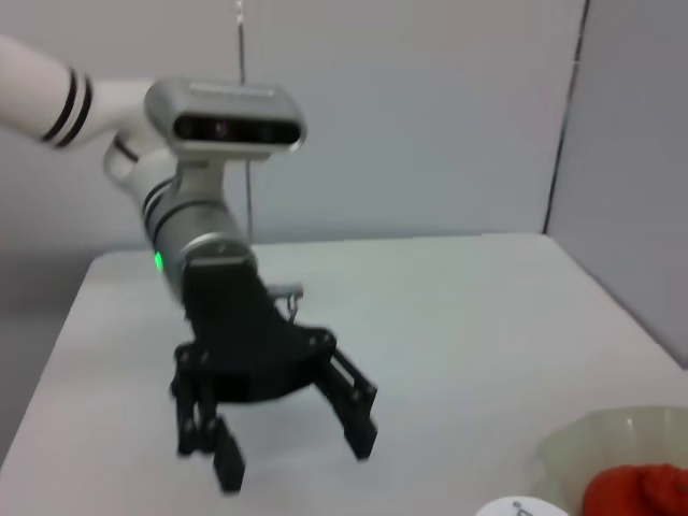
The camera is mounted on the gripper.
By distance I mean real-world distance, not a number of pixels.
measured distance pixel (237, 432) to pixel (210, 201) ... 195 millimeters
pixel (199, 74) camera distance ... 769 millimeters
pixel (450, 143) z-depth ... 837 millimeters
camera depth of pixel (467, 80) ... 802 millimeters
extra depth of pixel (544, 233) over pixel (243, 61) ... 140 millimeters
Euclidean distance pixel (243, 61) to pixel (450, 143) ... 277 millimeters
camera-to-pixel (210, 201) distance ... 465 millimeters
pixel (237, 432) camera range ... 533 millimeters
